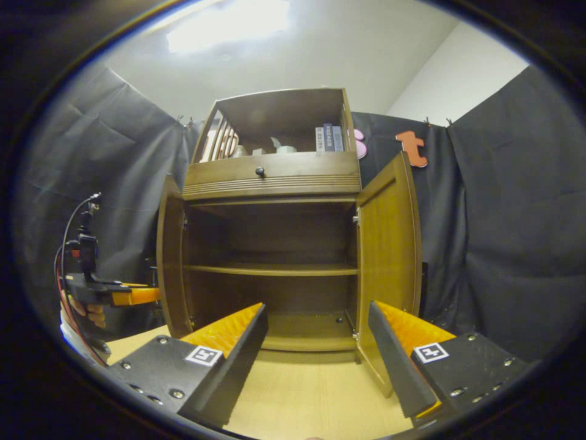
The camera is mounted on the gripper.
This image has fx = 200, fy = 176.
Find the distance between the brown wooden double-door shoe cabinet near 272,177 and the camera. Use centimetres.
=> ~54.9 cm
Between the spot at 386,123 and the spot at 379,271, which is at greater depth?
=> the spot at 386,123
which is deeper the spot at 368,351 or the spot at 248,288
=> the spot at 248,288
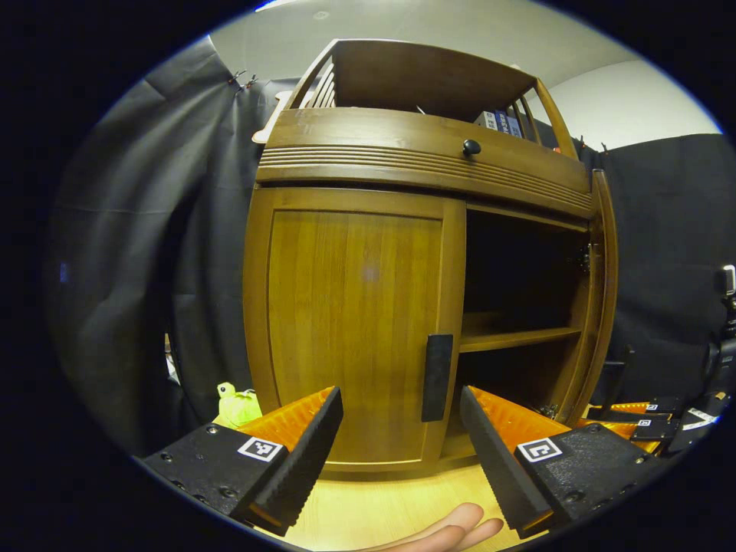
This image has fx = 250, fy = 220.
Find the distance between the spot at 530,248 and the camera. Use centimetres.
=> ~50.9 cm
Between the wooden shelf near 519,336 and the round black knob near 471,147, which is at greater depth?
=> the wooden shelf
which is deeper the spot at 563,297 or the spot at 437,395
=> the spot at 563,297
